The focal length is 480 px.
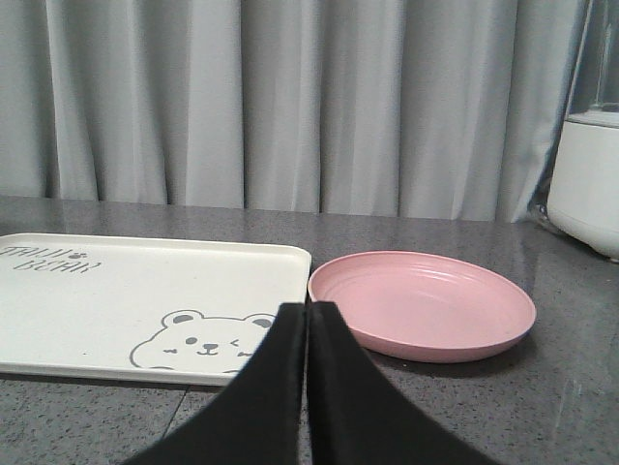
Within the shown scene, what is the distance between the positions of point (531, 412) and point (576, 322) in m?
0.168

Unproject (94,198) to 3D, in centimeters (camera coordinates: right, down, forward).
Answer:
(-36.8, -3.6, 83.2)

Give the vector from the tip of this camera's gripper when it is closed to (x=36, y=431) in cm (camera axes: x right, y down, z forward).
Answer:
(-16.6, 10.0, 17.6)

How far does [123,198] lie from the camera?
83.5 centimetres

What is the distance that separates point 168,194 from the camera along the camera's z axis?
0.827 metres

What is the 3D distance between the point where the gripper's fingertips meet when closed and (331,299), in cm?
34.2

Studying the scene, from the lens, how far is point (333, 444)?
0.209 ft

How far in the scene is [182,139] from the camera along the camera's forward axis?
801 millimetres

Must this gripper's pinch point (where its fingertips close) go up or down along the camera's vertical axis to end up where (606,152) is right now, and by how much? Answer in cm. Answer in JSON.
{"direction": "up", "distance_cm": 11.1}

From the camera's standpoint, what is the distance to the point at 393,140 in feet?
2.488

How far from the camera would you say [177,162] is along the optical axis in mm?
813

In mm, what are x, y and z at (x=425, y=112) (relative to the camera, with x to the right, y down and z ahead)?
(187, -170, 767)

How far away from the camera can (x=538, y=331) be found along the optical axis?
0.435 m

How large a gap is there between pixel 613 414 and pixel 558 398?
0.034 metres

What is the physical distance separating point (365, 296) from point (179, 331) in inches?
7.04

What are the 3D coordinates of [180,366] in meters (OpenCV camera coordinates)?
(-0.095, 0.110, 0.358)

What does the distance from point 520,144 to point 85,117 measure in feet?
2.319

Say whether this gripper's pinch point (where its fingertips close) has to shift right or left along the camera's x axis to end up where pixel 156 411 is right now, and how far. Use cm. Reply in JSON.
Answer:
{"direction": "left", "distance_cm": 9.9}

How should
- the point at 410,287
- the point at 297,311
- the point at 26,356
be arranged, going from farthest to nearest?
1. the point at 410,287
2. the point at 26,356
3. the point at 297,311

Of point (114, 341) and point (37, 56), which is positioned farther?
point (37, 56)

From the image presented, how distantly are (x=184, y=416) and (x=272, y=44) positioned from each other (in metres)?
0.596

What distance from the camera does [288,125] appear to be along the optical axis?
778 mm

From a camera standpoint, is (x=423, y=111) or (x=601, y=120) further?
(x=423, y=111)

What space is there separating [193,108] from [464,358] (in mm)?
581

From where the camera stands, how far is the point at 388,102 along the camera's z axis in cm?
73.9

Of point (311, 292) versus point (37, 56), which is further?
point (37, 56)

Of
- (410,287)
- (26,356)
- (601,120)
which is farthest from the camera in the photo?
(601,120)
